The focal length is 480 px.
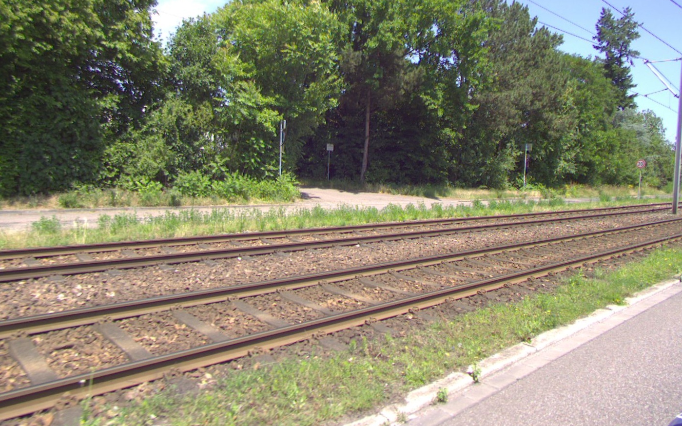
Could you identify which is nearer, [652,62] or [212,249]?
[212,249]

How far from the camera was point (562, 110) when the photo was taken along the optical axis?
3955 cm

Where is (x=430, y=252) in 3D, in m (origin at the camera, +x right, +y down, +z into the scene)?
(1.66, 0.70, 9.34)

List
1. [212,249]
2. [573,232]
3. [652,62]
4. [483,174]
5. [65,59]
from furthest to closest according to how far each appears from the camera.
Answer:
[483,174], [652,62], [65,59], [573,232], [212,249]

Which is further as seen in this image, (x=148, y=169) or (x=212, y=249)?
(x=148, y=169)

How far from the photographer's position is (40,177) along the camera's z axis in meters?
14.5

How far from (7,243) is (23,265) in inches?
71.6

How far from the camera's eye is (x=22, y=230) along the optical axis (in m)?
9.83

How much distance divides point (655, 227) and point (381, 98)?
1603cm

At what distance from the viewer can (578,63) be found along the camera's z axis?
145 feet

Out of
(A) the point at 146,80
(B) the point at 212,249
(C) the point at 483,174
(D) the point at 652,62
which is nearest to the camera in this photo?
(B) the point at 212,249

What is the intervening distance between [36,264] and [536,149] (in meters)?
37.5

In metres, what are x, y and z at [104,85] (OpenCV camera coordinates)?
(-8.85, -4.58, 17.22)

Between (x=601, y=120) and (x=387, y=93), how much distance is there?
91.7 feet

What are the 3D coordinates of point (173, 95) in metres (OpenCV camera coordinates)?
(-6.37, -4.30, 17.69)

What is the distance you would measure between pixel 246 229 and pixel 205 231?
110cm

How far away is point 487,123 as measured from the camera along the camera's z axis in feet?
121

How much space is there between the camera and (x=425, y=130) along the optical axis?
31.3 metres

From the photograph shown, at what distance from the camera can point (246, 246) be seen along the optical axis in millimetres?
8075

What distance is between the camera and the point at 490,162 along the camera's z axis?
34999mm

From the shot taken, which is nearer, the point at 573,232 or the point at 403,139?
the point at 573,232

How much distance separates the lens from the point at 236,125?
20304 mm

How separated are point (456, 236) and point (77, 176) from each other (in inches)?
499
